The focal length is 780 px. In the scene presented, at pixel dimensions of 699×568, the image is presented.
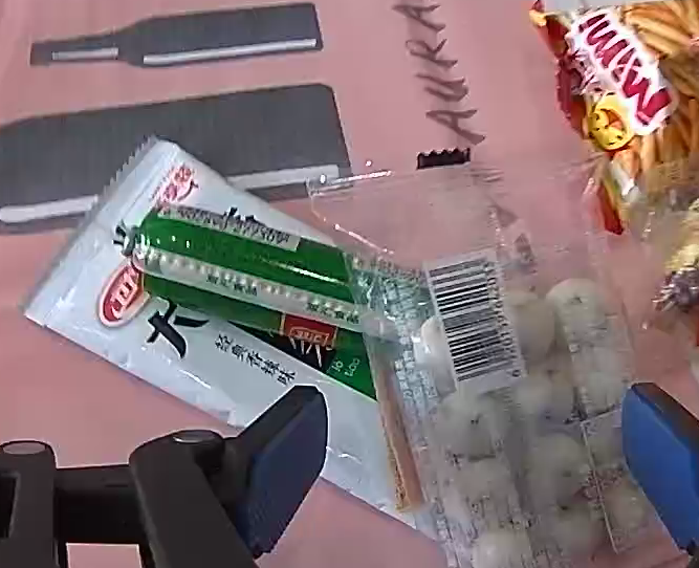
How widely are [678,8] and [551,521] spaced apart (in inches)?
5.91

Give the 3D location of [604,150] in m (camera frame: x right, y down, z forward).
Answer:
(0.075, -0.039, 0.219)

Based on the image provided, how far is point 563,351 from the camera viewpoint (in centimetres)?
16.3

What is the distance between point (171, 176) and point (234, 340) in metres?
0.05

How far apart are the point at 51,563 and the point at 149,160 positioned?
6.27 inches

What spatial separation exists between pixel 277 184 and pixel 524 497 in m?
0.12

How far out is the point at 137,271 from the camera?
0.20m

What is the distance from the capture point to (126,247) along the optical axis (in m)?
0.18

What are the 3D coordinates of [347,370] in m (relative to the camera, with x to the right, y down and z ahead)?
(-0.001, 0.021, 0.189)

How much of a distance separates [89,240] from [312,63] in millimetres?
95

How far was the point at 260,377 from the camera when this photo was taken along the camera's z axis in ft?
0.61

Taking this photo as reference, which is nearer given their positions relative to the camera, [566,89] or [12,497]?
[12,497]

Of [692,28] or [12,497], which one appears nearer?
[12,497]

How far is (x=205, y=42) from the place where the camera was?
24.9 cm

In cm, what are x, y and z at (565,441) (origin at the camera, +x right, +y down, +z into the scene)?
(4.5, 3.4, 15.9)

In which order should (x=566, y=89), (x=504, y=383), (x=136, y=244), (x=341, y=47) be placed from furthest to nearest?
(x=341, y=47) → (x=566, y=89) → (x=136, y=244) → (x=504, y=383)

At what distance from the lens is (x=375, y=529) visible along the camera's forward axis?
7.11 inches

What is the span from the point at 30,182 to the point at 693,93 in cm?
19.8

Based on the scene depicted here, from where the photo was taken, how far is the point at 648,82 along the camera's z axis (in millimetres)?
205

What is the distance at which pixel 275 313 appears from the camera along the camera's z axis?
0.578 ft

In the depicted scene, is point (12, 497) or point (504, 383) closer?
point (12, 497)

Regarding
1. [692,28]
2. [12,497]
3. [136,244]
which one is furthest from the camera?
[692,28]

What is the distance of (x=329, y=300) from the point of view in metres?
0.17
